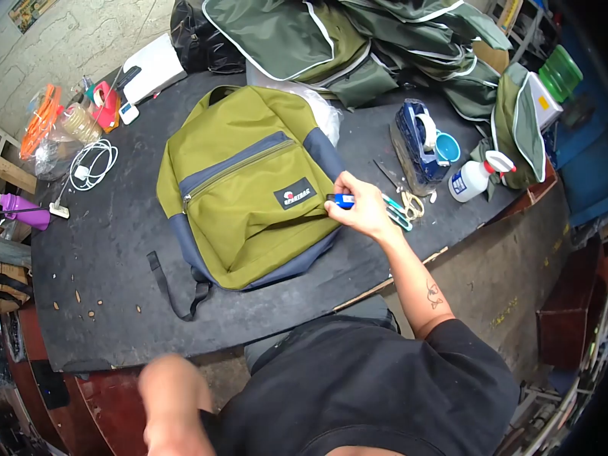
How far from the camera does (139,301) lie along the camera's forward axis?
0.425m

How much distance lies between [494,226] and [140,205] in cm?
216.5

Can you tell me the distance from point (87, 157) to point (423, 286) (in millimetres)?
1003

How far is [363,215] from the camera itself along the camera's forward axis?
346 mm

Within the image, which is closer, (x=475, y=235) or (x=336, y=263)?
(x=336, y=263)

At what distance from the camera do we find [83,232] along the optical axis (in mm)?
451

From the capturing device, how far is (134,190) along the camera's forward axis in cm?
49.3

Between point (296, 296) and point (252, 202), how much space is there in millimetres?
208

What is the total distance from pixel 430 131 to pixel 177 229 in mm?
568

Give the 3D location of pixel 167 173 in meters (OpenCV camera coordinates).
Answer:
(-0.295, -0.121, 0.437)

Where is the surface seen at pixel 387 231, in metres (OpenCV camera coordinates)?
(0.131, 0.006, 0.352)

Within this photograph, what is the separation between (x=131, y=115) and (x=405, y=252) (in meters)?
0.846

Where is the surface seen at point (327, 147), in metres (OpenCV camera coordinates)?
(0.048, -0.159, 0.445)

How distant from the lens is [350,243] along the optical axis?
1.572ft

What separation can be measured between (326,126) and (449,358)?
47.0 centimetres

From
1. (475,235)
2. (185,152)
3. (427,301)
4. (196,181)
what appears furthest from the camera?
(475,235)

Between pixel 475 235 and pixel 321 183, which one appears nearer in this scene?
pixel 321 183

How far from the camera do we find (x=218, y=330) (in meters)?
0.422

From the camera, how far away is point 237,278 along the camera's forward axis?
0.406 m

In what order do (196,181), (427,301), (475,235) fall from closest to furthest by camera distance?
(427,301) < (196,181) < (475,235)

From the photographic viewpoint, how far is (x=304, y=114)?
44.6cm

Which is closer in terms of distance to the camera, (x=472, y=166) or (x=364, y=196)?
(x=364, y=196)

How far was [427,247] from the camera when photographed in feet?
1.577
